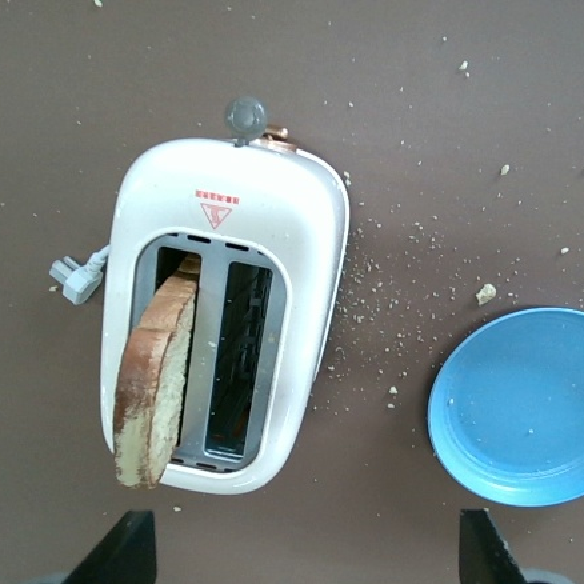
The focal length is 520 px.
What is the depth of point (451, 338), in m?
0.465
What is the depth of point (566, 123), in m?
0.406
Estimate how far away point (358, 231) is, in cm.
44.0
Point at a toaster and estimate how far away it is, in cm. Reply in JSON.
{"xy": [250, 203], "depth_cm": 27.6}
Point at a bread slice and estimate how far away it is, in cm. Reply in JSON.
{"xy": [152, 374], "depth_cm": 24.1}
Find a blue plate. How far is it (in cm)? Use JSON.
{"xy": [540, 403], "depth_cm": 47.6}
